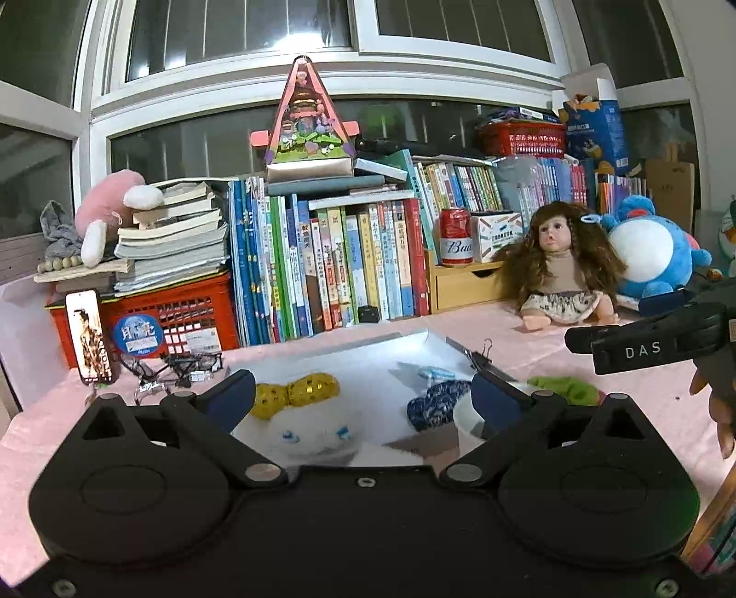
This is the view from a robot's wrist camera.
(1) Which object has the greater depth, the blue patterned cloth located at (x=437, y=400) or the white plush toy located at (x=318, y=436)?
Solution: The blue patterned cloth.
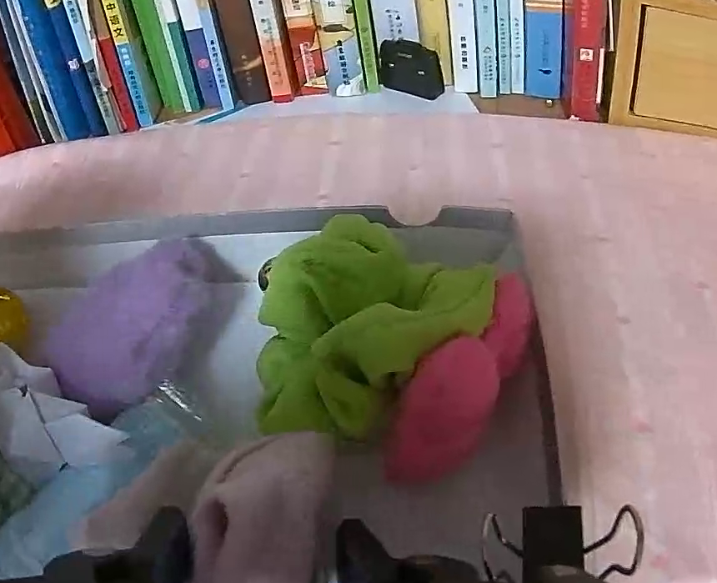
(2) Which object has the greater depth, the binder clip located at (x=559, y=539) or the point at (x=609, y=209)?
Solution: The point at (x=609, y=209).
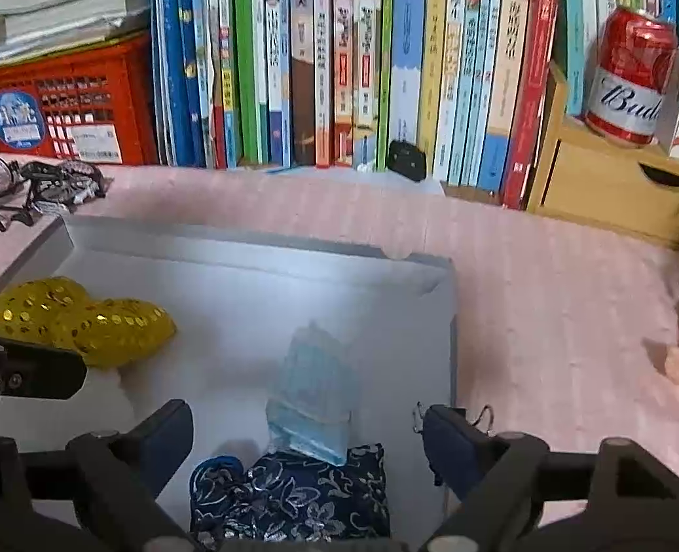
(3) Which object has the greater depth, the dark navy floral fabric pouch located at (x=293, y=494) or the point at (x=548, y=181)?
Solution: The point at (x=548, y=181).
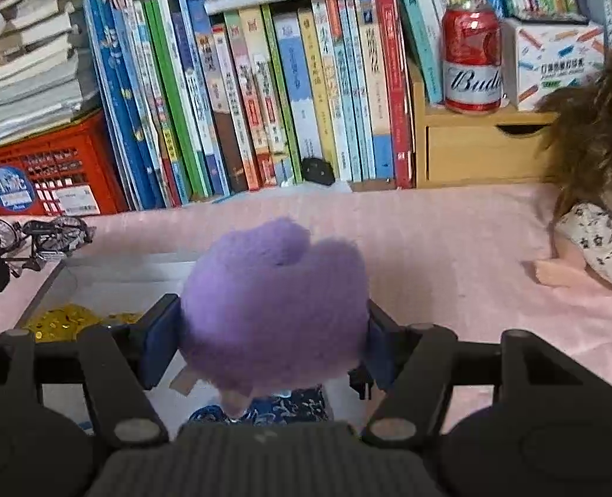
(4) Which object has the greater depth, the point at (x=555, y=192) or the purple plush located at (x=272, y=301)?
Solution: The point at (x=555, y=192).
